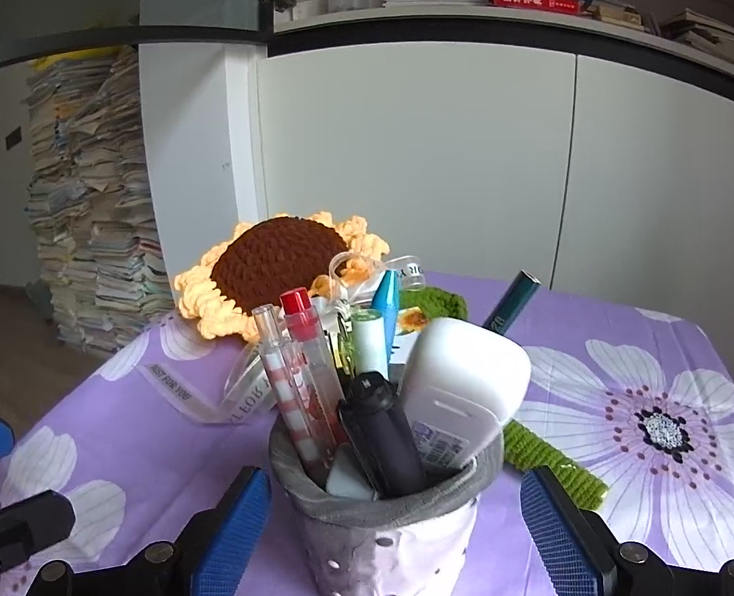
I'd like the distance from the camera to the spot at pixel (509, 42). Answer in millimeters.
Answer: 500 mm.
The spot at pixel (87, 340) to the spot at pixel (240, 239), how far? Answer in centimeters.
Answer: 131.2 cm.
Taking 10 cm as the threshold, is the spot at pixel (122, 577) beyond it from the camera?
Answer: Nope.
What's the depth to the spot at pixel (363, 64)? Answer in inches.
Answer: 22.6 in.
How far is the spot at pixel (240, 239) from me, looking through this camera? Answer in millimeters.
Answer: 363 mm.
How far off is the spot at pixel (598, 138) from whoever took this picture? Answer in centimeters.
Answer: 50.0 cm.
